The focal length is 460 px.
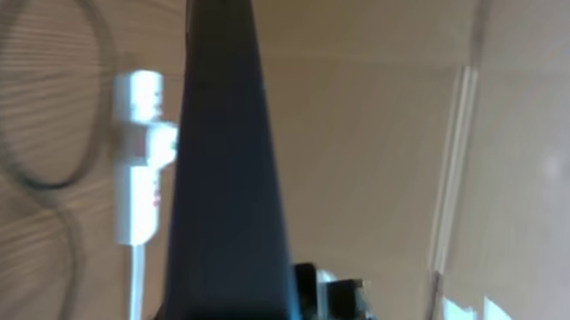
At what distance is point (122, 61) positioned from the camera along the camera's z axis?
19.28 inches

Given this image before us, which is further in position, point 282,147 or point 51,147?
point 282,147

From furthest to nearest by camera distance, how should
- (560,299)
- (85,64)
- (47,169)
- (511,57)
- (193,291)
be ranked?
(560,299) → (511,57) → (85,64) → (47,169) → (193,291)

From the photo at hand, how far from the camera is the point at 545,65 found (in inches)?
32.00

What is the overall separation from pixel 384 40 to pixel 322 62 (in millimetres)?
117

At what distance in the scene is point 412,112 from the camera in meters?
0.86

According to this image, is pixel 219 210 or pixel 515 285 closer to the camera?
pixel 219 210

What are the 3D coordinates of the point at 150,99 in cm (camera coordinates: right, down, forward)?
(-15.7, -7.0, 51.7)

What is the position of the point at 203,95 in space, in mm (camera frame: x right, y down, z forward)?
(-14, -11, 78)

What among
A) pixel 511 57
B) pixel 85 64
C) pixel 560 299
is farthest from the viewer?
pixel 560 299

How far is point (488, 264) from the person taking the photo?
881mm

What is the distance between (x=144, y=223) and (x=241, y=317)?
20.45 inches

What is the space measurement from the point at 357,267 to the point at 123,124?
1.928ft

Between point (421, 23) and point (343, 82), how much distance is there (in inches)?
6.61

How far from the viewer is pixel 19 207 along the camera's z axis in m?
0.35

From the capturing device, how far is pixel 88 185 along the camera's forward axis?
45.4 cm

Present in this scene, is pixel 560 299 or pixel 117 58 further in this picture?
pixel 560 299

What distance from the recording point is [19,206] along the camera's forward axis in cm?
35.3

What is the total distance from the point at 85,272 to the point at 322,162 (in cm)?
52.7

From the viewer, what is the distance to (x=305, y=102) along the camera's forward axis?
888mm

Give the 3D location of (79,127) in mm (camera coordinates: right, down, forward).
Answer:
(-199, -31, 424)

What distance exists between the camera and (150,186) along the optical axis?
0.55m

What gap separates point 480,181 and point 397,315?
299 mm
